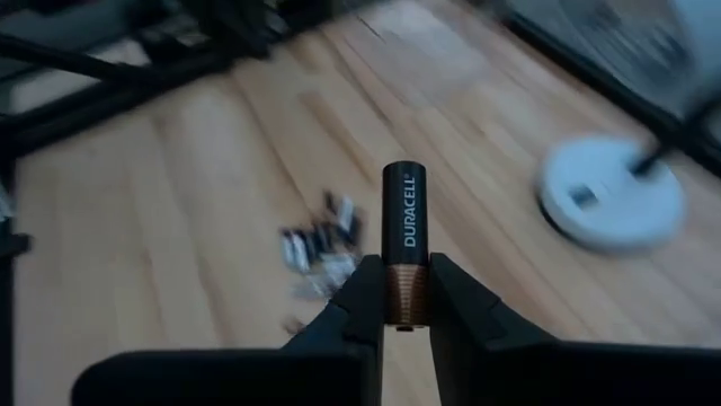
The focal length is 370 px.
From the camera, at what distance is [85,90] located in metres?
0.553

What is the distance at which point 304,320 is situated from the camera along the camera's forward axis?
1.160 feet

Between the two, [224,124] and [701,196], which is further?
[224,124]

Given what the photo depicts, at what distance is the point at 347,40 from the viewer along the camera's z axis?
574mm

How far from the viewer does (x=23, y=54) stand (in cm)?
44.1

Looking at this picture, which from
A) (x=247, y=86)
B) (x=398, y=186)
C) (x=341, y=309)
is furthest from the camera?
(x=247, y=86)

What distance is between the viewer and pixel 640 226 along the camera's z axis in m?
0.331

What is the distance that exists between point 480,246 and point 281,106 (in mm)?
327

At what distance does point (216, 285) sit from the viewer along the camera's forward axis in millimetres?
383

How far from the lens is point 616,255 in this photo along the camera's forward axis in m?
0.351

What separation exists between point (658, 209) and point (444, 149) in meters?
0.217

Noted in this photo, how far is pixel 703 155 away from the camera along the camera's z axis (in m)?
0.383

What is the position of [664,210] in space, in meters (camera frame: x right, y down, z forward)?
(0.279, 0.005, 0.337)

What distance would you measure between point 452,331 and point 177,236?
0.417 meters

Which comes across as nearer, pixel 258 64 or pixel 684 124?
pixel 684 124

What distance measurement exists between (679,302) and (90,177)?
0.678m

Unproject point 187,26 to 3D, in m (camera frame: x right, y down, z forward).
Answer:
(-0.295, -0.300, 0.613)

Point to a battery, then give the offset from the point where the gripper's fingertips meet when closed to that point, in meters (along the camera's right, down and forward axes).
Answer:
(402, 244), offset (0.001, -0.007, -0.005)
